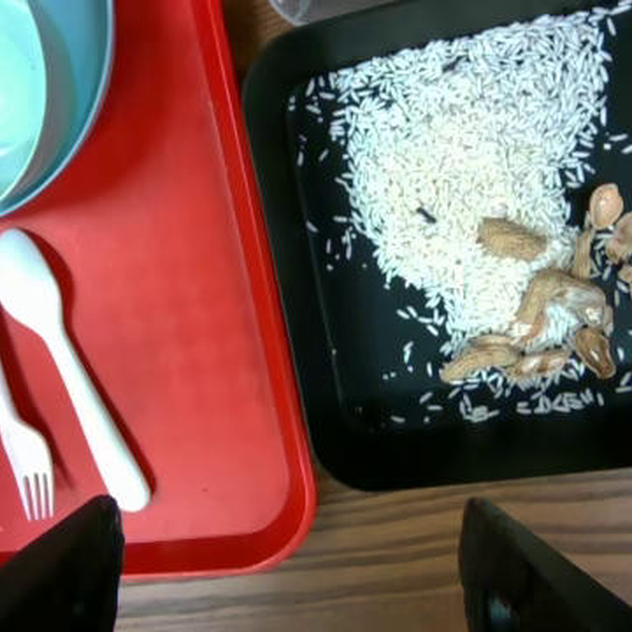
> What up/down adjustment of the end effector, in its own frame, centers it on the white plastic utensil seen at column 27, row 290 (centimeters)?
You'd move 3.5 cm down.
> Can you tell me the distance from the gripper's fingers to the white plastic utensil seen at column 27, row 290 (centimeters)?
23.3 cm, roughly.
